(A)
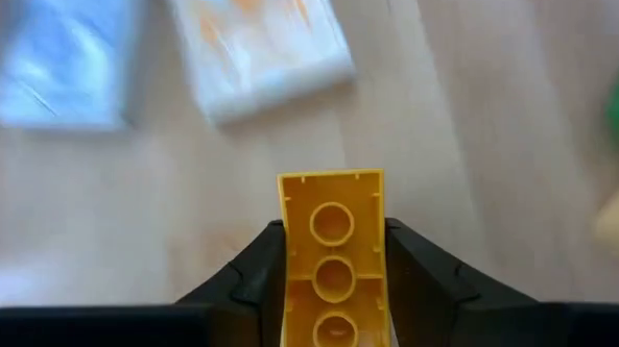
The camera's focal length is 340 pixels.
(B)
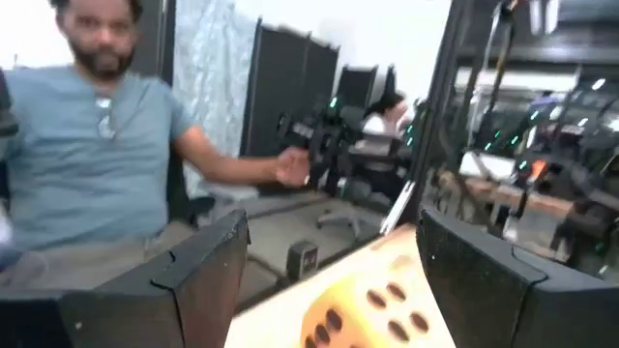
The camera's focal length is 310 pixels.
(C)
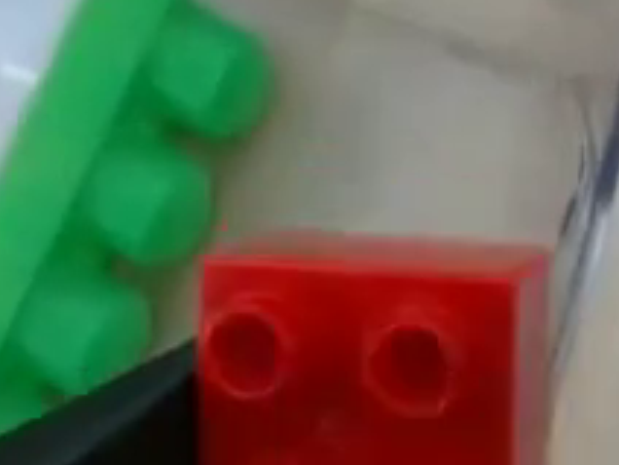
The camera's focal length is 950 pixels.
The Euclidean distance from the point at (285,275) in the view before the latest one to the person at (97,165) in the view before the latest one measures 563 mm.
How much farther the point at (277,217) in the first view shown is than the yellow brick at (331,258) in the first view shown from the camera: 50 mm.
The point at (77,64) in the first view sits 147 mm from the camera.
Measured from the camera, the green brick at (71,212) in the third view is 211 mm away.
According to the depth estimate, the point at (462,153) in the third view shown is 215 mm from the camera.
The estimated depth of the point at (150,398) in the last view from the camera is 92 mm.
